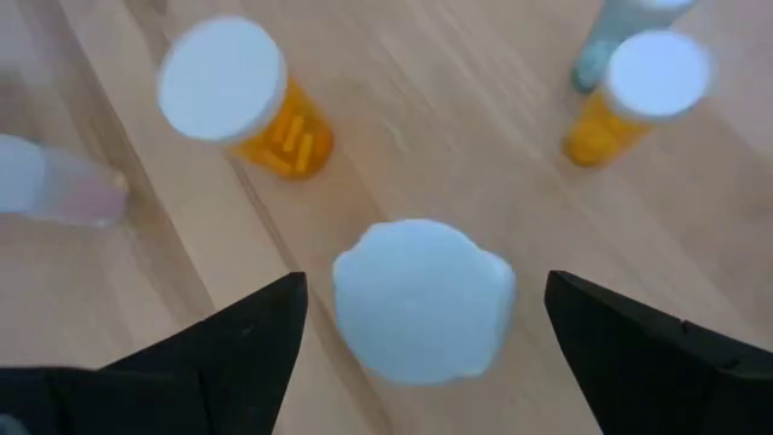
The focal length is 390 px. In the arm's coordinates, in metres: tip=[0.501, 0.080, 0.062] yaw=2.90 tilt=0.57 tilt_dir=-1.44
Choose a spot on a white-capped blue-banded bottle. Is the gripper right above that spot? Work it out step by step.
White-capped blue-banded bottle: pixel (629, 17)
Where the gripper would land: (426, 286)
Offset right in the image ≈ 0.063 m
Offset up in the image ≈ 0.082 m
Image right, in the arm's axes = (cos(yaw), sin(yaw)) = (cos(2.90), sin(2.90)) = (-0.971, 0.239)
Image up, in the arm's axes = (-sin(yaw), cos(yaw)) = (-0.239, -0.971)
Move = offset right × image right + offset up × image up = 0.063 × (-0.971, 0.239) + 0.082 × (-0.239, -0.971) = (-0.081, -0.065) m
Goal = tip + move = (0.501, 0.080) + (-0.081, -0.065) = (0.420, 0.015) m
Length of the move = √((-0.081)² + (-0.065)²) = 0.104 m
Lined up (within 0.02 m)? 0.104 ≥ 0.02, so no
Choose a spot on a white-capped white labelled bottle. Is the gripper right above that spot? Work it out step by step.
White-capped white labelled bottle: pixel (60, 187)
Where the gripper would land: (426, 286)
Offset right in the image ≈ -0.162 m
Offset up in the image ≈ 0.040 m
Image right, in the arm's axes = (cos(yaw), sin(yaw)) = (cos(2.90), sin(2.90)) = (-0.971, 0.239)
Image up, in the arm's axes = (-sin(yaw), cos(yaw)) = (-0.239, -0.971)
Move = offset right × image right + offset up × image up = -0.162 × (-0.971, 0.239) + 0.040 × (-0.239, -0.971) = (0.148, -0.078) m
Goal = tip + move = (0.501, 0.080) + (0.148, -0.078) = (0.649, 0.002) m
Length of the move = √(0.148² + (-0.078)²) = 0.167 m
Lined up (within 0.02 m)? 0.167 ≥ 0.02, so no
